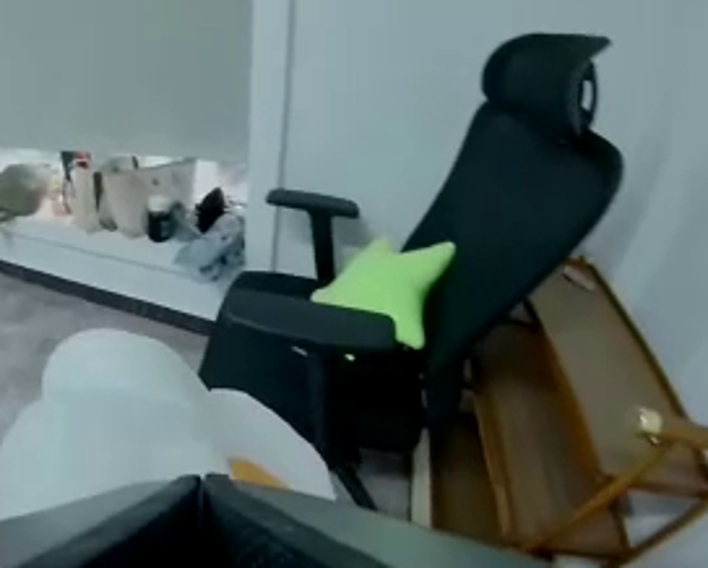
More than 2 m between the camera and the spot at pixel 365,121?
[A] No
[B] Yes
[A]
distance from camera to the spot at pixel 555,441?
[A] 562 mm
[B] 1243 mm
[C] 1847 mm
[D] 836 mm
[D]
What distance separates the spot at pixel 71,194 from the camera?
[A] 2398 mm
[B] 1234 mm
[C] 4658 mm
[B]
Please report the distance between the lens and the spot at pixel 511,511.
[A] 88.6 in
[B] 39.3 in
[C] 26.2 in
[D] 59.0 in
[C]
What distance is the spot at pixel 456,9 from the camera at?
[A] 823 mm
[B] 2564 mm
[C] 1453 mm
[A]
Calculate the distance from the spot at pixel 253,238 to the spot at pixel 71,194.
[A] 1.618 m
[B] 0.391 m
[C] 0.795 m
[C]
